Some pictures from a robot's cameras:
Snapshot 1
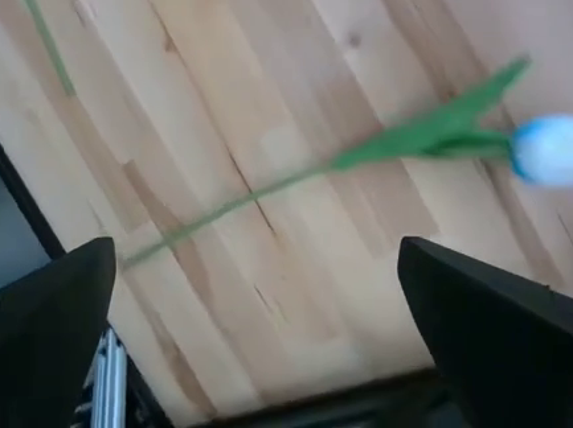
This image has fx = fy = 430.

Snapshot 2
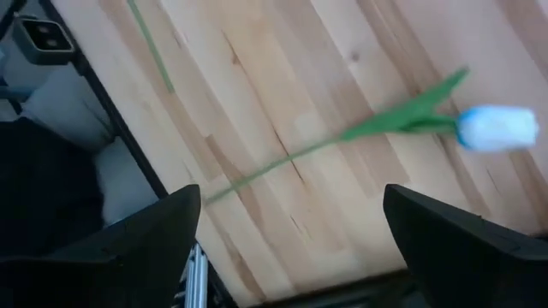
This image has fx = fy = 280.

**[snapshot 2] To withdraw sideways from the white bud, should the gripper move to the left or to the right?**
left

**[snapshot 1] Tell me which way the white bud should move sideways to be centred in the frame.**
left

